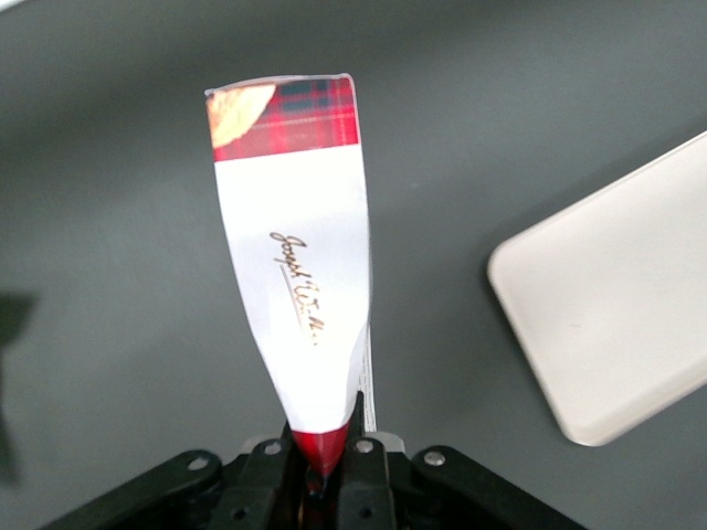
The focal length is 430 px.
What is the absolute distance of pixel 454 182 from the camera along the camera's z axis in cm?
44.9

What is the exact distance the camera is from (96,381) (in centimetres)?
40.6

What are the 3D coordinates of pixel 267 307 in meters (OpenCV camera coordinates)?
(-0.025, 0.011, 0.123)

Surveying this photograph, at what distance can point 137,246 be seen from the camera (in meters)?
0.406

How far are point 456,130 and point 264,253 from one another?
1.227 feet

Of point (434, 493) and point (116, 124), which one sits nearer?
point (434, 493)

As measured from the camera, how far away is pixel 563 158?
1.510 feet

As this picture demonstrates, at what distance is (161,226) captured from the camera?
0.408m

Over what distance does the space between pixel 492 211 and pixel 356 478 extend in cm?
40.2

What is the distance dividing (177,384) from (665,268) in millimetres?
543

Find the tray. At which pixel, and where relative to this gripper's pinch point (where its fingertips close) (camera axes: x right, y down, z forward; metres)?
(619,310), offset (0.308, -0.007, 0.317)

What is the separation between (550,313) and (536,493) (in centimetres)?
20.4

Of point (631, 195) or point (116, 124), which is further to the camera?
point (631, 195)

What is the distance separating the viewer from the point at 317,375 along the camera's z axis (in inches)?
4.87

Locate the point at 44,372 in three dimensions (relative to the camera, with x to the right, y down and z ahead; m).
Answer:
(-0.293, 0.096, 0.400)

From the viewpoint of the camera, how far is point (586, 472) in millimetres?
482

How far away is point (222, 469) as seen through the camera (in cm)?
11.2

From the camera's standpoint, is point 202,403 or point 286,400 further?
point 202,403
